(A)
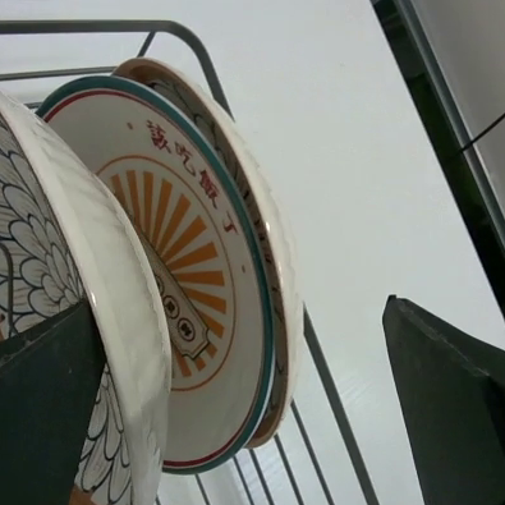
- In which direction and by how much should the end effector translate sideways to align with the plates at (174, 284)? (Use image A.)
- 0.038 m left
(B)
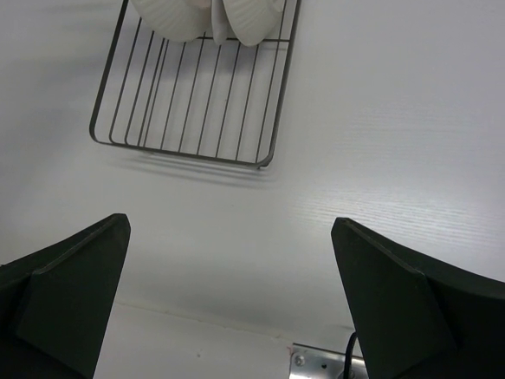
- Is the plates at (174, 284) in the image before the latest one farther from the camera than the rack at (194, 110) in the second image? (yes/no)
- no
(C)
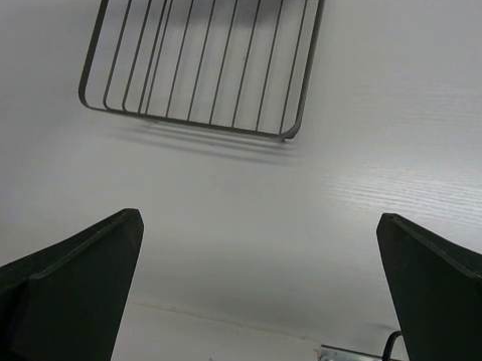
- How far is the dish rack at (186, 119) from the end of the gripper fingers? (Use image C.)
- 0.386 m
